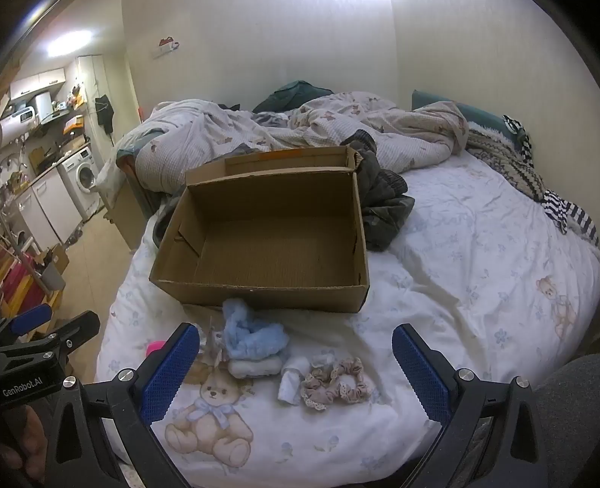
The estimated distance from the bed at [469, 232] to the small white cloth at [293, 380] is 44.3 cm.
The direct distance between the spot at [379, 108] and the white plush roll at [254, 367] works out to 149.0 cm.
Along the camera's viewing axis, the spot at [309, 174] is 34.2 cm out.
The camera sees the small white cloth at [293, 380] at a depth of 22.5 cm.
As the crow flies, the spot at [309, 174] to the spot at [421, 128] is 72.7 cm.
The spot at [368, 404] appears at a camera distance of 20.7 cm.
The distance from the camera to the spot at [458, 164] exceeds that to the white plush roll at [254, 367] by 47.9 cm.
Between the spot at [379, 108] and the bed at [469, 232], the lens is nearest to the bed at [469, 232].
